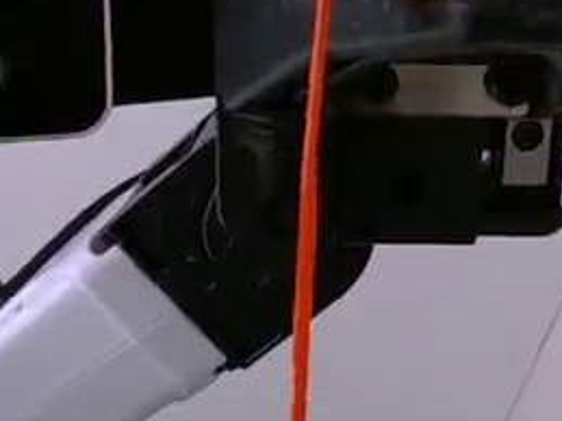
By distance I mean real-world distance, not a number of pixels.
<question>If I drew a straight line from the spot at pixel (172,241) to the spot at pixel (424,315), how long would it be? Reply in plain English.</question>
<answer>From the spot at pixel (172,241) to the spot at pixel (424,315) it is 623 mm.</answer>
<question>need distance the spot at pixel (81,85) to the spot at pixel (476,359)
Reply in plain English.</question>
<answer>The estimated distance from the spot at pixel (476,359) to the spot at pixel (81,85) is 742 mm.</answer>
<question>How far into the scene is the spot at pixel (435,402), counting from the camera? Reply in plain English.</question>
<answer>The spot at pixel (435,402) is at a depth of 843 mm.</answer>
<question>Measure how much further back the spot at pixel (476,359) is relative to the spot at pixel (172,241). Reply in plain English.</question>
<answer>The camera's distance to the spot at pixel (476,359) is greater than its distance to the spot at pixel (172,241) by 599 mm.</answer>
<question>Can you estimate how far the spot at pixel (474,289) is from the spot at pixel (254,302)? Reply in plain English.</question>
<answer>The direct distance between the spot at pixel (254,302) and the spot at pixel (474,289) works out to 620 mm.</answer>
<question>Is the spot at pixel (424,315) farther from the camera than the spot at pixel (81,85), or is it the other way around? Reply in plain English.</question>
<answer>Between the spot at pixel (81,85) and the spot at pixel (424,315), the one that lies farther from the camera is the spot at pixel (424,315).</answer>
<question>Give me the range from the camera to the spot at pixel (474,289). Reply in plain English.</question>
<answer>Measured from the camera, the spot at pixel (474,289) is 825 mm away.</answer>
